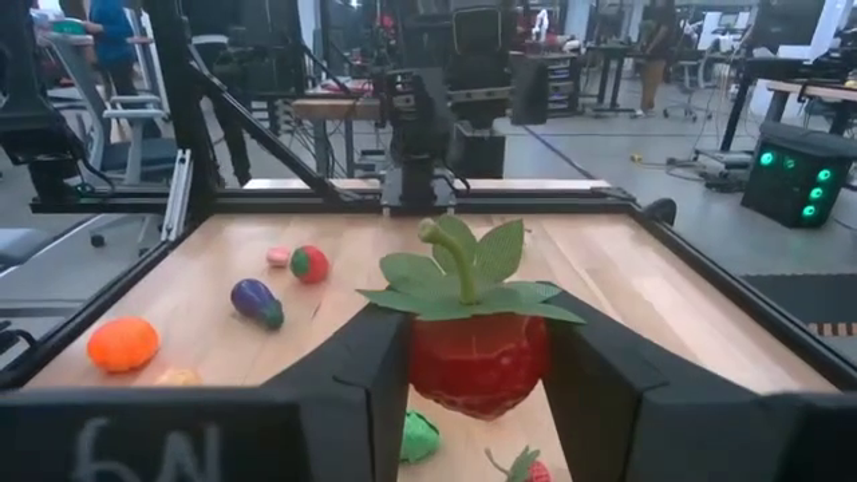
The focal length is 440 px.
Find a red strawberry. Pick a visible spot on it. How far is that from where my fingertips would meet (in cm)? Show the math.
Where the fingertips would meet: pixel (468, 312), depth ≈ 10.9 cm
Red strawberry: pixel (477, 355), depth ≈ 8.4 cm
Ahead = object depth − fingertip depth = 8.4 − 10.9 = -2.5 cm
Right of the fingertips ≈ -0.1 cm
Down from the fingertips ≈ 0.4 cm
Total distance = √(ahead² + right² + down²) = √((-2.5)² + (-0.1)² + 0.4²) = 2.5 cm
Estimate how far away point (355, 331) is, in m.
0.08
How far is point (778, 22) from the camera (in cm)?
247.1
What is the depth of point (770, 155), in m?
3.01
